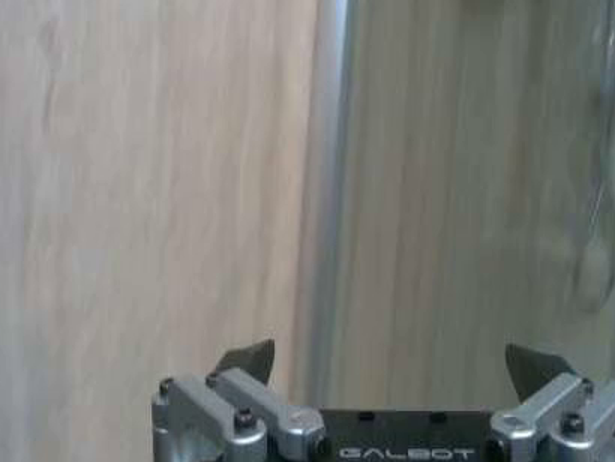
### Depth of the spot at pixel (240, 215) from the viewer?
20.4 inches

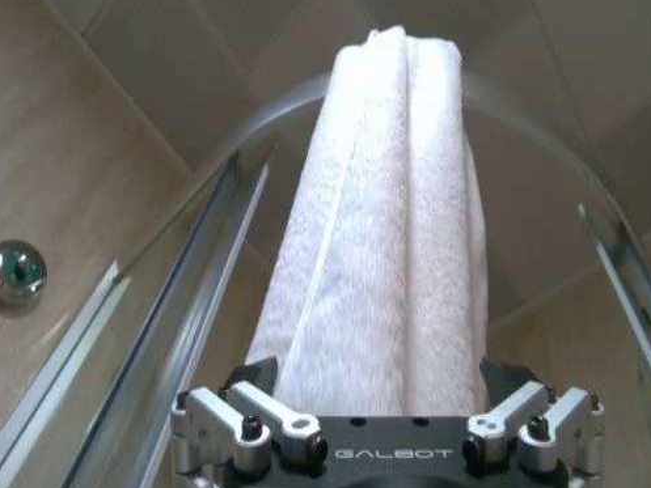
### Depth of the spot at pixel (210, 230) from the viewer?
23.4 inches

